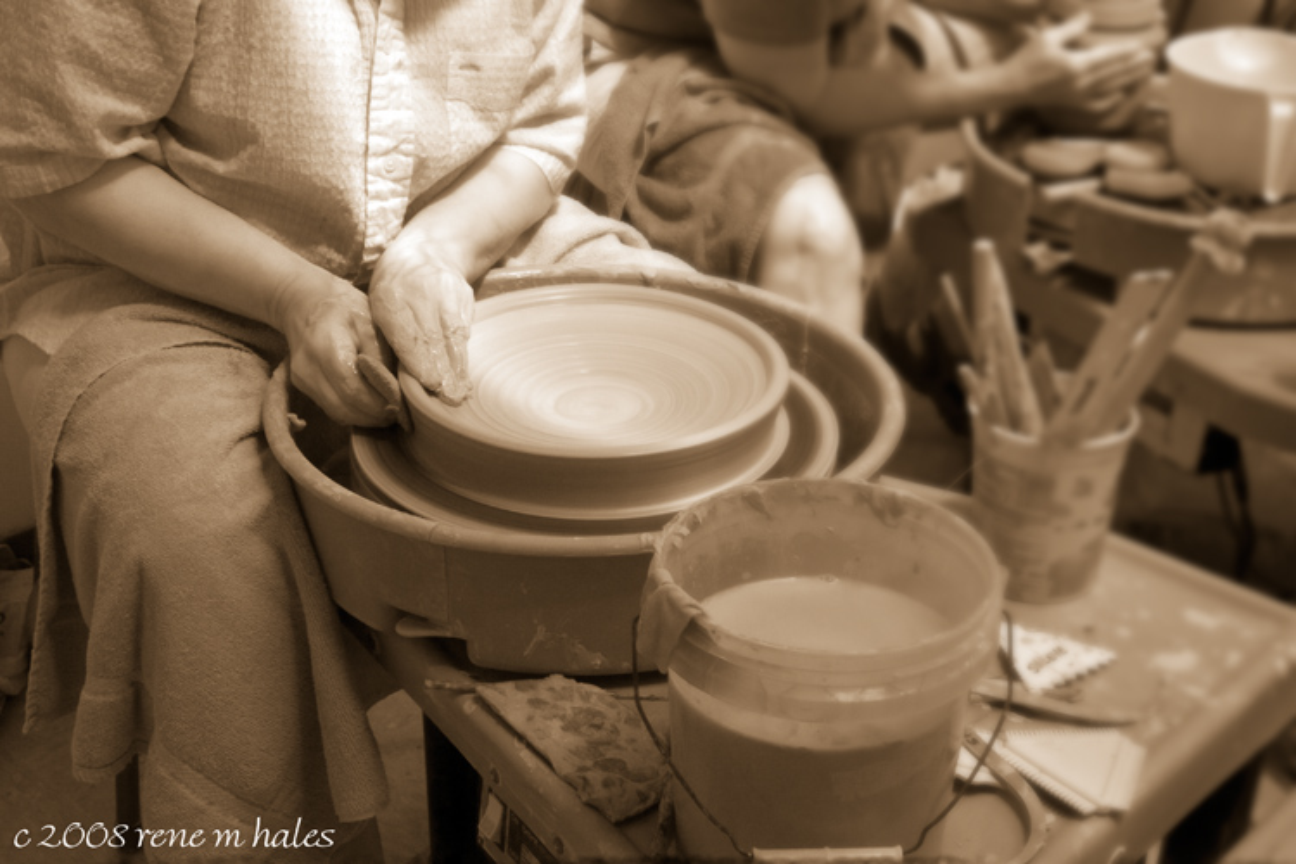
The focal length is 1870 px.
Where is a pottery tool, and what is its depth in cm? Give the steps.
Position in the image: (1143, 332)
Opposite edges: (1060, 438), (1238, 215)
Size in pixels = √((1238 - 1060)² + (438 - 215)²) = 285 px
True size ≈ 18.0 cm
Distance from the camera = focal length · true size / size in pixels = 1870 · 18.0 / 285 = 118.1 cm
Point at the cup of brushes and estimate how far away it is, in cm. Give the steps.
Position in the image: (1065, 412)
Opposite edges: (1010, 598), (1220, 211)
Size in pixels = √((1220 - 1010)² + (598 - 211)²) = 440 px
True size ≈ 28.0 cm
Distance from the camera = focal length · true size / size in pixels = 1870 · 28.0 / 440 = 119.0 cm
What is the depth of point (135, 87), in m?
0.987
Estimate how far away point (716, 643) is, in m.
0.744
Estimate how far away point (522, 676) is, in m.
0.896
